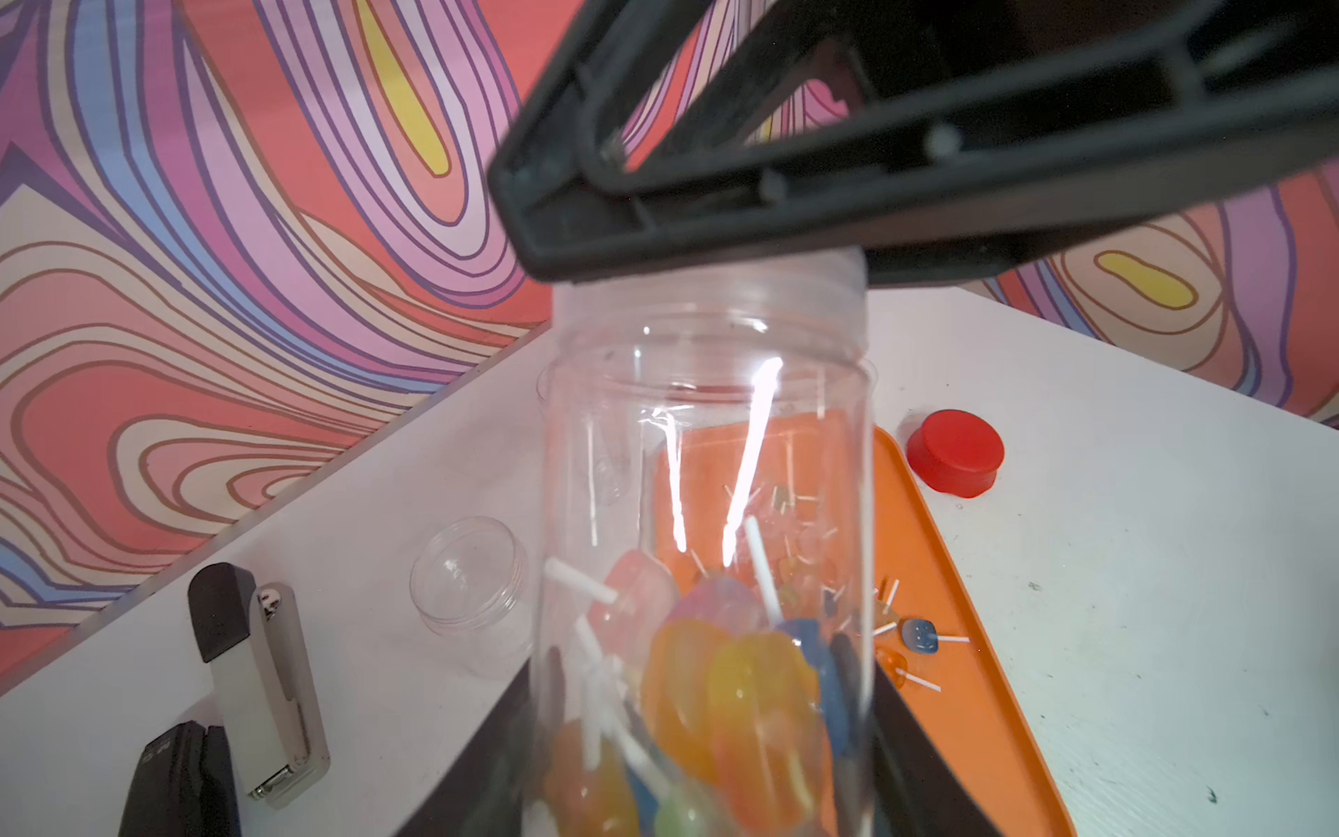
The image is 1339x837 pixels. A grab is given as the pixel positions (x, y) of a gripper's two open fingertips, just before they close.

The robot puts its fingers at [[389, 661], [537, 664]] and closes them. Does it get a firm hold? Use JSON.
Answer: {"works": false, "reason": "slips"}

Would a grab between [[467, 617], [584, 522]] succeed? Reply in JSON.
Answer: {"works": false, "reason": "finger_hits_object"}

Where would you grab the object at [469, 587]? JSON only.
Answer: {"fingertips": [[419, 646], [536, 540]]}

